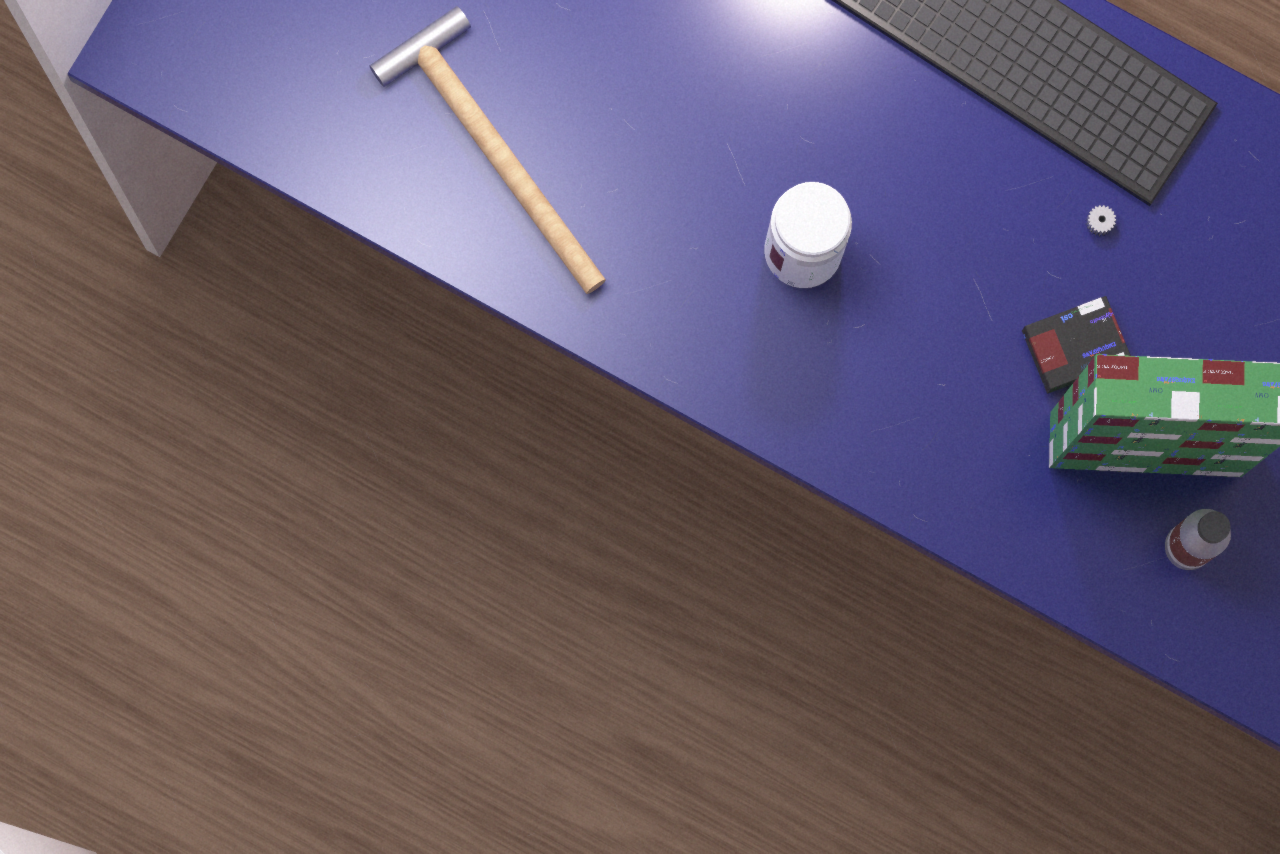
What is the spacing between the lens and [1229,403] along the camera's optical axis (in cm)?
308.6

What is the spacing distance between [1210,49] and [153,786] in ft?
5.414

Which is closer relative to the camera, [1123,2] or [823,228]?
[823,228]

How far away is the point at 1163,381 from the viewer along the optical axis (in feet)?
10.134

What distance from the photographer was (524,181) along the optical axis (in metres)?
3.401

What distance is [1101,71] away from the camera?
11.288 feet

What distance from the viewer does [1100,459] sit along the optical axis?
10.892ft

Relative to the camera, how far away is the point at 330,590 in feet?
13.680

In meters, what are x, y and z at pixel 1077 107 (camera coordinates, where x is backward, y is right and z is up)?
(-3.433, 0.452, 0.330)

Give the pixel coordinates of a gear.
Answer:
(1098, 225)

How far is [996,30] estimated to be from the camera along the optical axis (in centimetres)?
344.9

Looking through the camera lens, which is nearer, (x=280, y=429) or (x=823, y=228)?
(x=823, y=228)

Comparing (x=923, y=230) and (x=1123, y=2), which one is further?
(x=1123, y=2)

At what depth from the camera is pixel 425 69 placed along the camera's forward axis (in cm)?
342.5

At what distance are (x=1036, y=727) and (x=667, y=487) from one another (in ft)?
1.811

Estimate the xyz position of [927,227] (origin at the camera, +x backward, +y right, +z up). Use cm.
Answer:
(-342.6, 29.7, 20.6)

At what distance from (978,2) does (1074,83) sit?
0.429 feet

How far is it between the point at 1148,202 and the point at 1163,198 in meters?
0.022

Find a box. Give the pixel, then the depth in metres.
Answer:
(1073, 342), 3.381 metres
